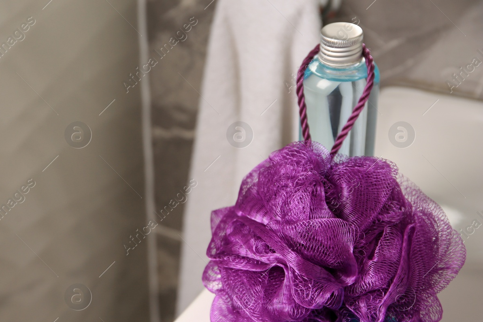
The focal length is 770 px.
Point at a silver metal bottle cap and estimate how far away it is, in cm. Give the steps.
Position in the image: (341, 45)
Edge pixels: (326, 64), (356, 25)
Apparent span = sqrt((356 - 326)**2 + (64 - 25)**2) = 49 px
Real span ~ 2.9 cm
Distance from the camera = focal length * real span / apparent span = 770 * 2.9 / 49 = 45.6 cm
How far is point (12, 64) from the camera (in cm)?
64.2
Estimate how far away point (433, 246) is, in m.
0.449
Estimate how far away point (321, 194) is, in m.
0.438
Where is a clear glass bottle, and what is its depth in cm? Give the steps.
Position in the image: (340, 90)
Edge pixels: (335, 22), (345, 153)
Apparent span = sqrt((345 - 335)**2 + (153 - 22)**2) = 131 px
Real span ~ 8.2 cm
Distance from the camera = focal length * real span / apparent span = 770 * 8.2 / 131 = 48.2 cm
